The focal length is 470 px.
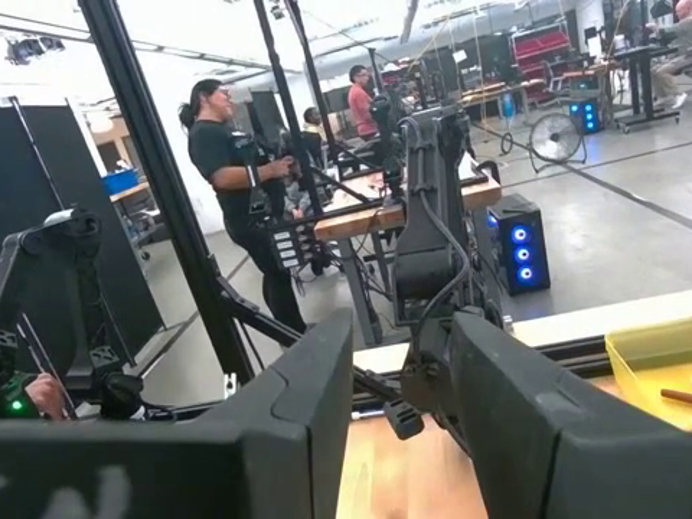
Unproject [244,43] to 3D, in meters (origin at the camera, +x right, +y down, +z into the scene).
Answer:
(-1.027, -2.186, 4.743)

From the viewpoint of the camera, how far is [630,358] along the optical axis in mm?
635

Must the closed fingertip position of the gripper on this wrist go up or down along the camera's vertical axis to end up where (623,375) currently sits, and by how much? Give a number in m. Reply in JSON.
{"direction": "down", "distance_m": 0.129}

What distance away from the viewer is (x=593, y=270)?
2777 mm

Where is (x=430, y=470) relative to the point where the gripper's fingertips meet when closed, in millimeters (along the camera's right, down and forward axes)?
(91, 245, 469)

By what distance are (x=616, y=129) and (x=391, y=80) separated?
277.7 centimetres

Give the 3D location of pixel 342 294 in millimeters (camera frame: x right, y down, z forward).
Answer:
(-22, 242, 3223)

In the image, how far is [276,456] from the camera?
42 millimetres

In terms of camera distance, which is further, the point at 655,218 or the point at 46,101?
the point at 655,218

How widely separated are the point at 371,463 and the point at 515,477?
1.959ft

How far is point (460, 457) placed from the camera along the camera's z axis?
1.916 feet

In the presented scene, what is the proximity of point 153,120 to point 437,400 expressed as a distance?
499 millimetres

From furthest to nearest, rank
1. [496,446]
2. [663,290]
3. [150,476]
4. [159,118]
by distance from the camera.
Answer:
[663,290] → [159,118] → [496,446] → [150,476]

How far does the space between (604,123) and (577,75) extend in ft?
2.112

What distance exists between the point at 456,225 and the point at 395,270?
0.089 metres

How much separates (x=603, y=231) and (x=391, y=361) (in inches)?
119.76

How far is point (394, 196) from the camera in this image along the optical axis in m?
2.005

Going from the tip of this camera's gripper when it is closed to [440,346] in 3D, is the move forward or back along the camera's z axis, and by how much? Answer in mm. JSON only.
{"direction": "forward", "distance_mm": 362}

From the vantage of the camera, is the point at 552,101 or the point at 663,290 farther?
the point at 552,101

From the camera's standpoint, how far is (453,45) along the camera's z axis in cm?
473.1

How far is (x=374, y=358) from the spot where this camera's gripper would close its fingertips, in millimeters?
760

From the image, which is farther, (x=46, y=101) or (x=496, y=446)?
(x=46, y=101)

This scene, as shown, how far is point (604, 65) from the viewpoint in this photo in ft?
15.910

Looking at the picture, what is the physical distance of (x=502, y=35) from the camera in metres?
4.725

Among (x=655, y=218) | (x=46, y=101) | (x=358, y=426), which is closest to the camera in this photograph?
(x=358, y=426)

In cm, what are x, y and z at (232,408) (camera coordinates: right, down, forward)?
(-1.5, 2.0, 6.3)

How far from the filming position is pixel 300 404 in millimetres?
63
